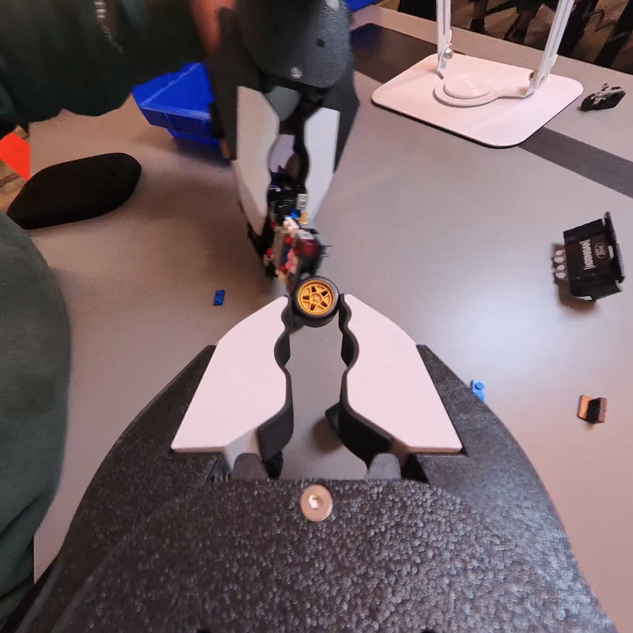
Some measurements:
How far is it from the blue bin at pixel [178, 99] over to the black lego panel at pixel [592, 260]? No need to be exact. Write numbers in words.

five hundred seventy-four millimetres

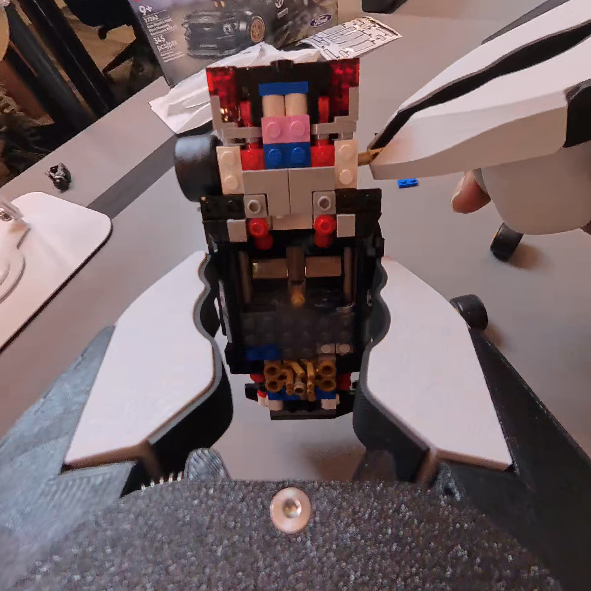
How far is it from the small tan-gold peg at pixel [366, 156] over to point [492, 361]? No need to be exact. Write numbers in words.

seventy-nine millimetres

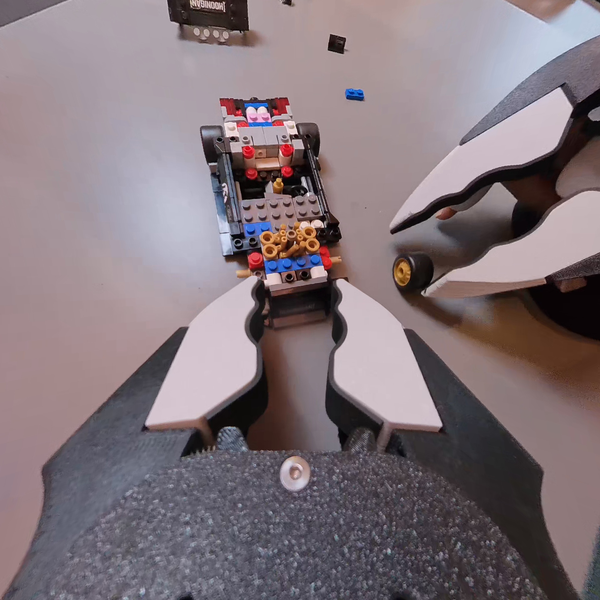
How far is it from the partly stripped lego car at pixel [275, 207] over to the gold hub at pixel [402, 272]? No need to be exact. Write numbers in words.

ninety millimetres

